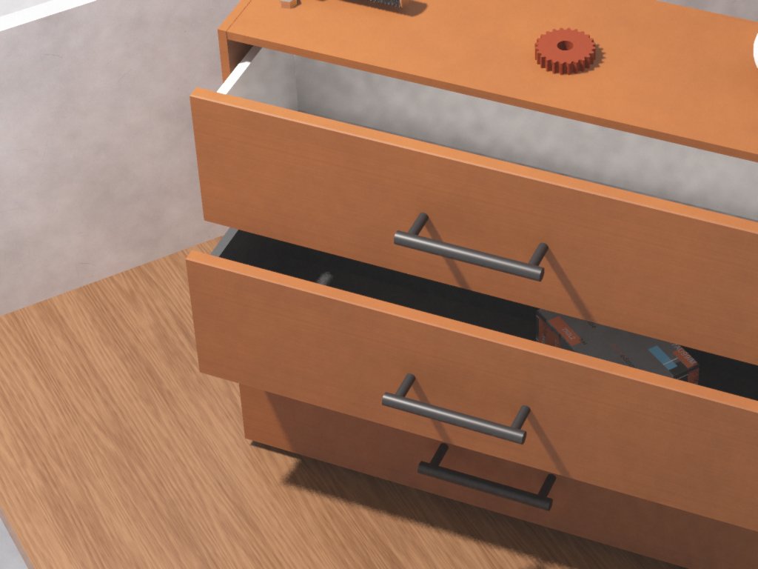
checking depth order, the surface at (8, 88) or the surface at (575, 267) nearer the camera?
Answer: surface at (575, 267)
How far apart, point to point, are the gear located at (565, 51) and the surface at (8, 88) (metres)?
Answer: 0.56
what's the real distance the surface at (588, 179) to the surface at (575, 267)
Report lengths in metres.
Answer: 0.17
